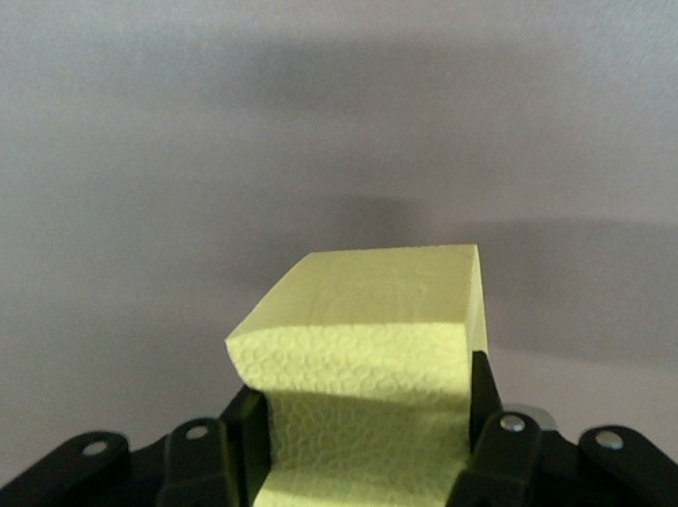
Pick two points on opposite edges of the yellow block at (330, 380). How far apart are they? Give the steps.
True size ≈ 5.4 cm
Edges: (248, 385), (470, 374)
Apparent size = √((470 - 248)² + (385 - 374)²) = 222 px
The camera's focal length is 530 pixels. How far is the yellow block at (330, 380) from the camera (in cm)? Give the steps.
Depth = focal length · true size / apparent size = 530 · 5.4 / 222 = 12.9 cm
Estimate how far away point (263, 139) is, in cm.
25.7
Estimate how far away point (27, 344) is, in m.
0.32
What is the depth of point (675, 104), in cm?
21.5
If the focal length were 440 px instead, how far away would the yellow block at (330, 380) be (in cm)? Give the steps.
Depth = focal length · true size / apparent size = 440 · 5.4 / 222 = 10.7 cm
